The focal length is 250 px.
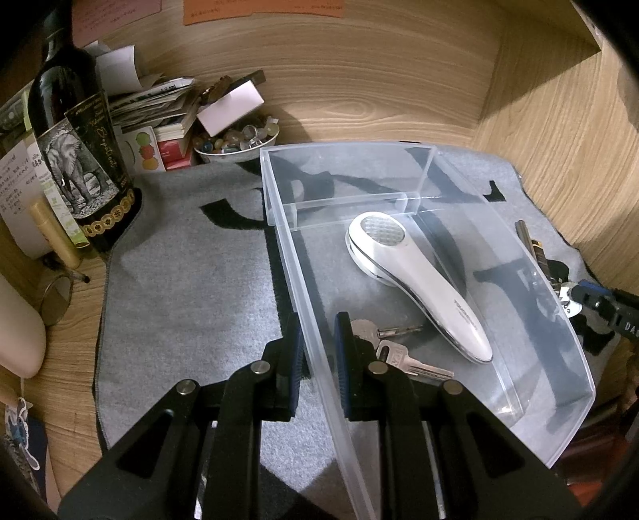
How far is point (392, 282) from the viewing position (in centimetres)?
17.5

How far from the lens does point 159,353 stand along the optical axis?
13.8cm

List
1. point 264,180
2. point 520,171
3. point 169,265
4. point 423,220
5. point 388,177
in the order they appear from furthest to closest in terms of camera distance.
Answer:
point 520,171, point 423,220, point 388,177, point 169,265, point 264,180

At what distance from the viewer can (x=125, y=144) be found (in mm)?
169

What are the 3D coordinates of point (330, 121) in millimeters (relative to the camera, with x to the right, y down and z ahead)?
(17, -210, 333)

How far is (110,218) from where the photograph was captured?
0.491 ft

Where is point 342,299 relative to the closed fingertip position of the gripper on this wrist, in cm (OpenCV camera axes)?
(1.7, -0.5, 4.7)

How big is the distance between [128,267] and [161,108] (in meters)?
0.150

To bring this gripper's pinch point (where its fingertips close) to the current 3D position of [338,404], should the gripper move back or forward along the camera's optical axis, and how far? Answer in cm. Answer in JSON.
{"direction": "back", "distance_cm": 5.9}

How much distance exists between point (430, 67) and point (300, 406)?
47.1 centimetres

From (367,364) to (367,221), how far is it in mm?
121

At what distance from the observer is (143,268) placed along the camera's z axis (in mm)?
173

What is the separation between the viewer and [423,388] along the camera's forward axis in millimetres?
68

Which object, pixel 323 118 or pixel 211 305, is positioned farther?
pixel 323 118

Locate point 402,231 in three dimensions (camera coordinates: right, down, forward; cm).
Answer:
(6.1, -2.0, 17.3)

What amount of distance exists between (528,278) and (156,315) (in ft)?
0.903

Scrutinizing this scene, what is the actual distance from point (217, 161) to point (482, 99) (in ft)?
1.614

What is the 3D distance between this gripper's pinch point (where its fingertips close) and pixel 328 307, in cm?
4.3

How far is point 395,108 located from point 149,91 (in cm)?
35.3

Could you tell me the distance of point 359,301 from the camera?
177 mm

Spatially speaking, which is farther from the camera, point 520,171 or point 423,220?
point 520,171

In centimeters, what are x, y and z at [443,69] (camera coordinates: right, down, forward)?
(21.1, -32.0, 28.1)

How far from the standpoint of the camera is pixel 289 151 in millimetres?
168

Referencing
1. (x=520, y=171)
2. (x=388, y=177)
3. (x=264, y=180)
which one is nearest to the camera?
(x=264, y=180)

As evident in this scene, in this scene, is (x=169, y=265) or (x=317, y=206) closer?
(x=169, y=265)

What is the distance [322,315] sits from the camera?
16.9cm

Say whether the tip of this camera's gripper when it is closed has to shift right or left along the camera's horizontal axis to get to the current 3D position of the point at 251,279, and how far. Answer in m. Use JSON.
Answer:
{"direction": "left", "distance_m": 0.051}
